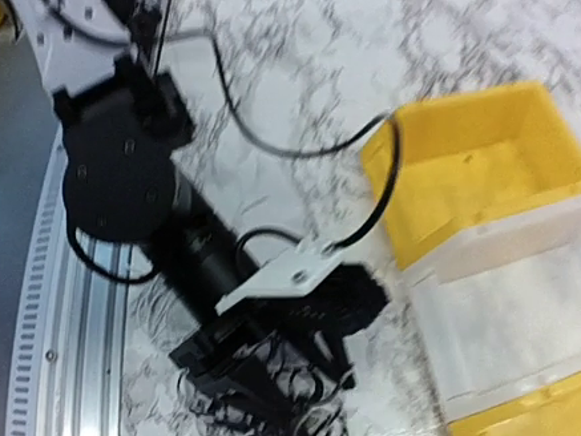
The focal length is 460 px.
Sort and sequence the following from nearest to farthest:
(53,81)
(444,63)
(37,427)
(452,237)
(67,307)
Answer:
(53,81) < (452,237) < (37,427) < (67,307) < (444,63)

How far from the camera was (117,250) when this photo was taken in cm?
42.4

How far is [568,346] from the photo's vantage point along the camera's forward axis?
1.057ft

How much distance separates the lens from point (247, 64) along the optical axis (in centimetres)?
52.6

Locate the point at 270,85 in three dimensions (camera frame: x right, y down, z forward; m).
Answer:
(-0.022, -0.149, 0.503)

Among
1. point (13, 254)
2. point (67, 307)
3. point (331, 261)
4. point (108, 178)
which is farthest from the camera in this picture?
point (13, 254)

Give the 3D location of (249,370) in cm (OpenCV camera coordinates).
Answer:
(-2.3, 8.7, 25.1)

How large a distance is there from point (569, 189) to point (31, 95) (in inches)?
25.88

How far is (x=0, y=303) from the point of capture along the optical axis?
0.409m

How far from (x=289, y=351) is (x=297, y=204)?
0.141m

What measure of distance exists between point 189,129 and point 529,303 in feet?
0.993

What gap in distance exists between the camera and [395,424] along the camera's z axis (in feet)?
1.041

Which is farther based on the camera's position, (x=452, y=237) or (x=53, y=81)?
(x=452, y=237)

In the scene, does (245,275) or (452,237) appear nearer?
(245,275)

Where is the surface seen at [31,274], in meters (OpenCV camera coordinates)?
(-0.269, 0.059, 0.422)

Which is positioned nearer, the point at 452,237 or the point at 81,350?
the point at 452,237

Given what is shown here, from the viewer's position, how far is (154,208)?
0.673 ft

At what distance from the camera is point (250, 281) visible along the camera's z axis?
0.250 metres

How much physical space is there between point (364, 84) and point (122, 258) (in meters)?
0.313

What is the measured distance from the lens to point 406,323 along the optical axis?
13.98 inches

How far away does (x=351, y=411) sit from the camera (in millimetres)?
327

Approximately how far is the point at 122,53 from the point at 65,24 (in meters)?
0.041

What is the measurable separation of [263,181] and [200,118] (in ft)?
0.384
